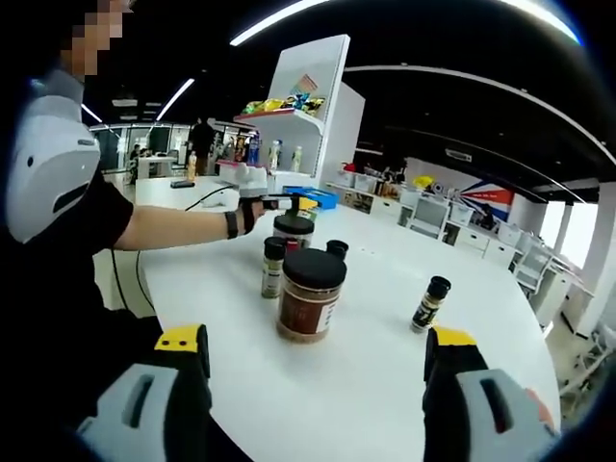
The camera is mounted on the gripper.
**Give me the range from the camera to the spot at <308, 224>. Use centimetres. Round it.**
41 centimetres.

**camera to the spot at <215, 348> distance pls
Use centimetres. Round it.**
22 centimetres.

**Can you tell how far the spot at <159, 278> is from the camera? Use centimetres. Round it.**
31 centimetres.

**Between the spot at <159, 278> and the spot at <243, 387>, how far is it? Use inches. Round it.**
11 inches.

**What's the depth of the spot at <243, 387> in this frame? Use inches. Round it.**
7 inches.

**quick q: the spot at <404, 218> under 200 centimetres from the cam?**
No.

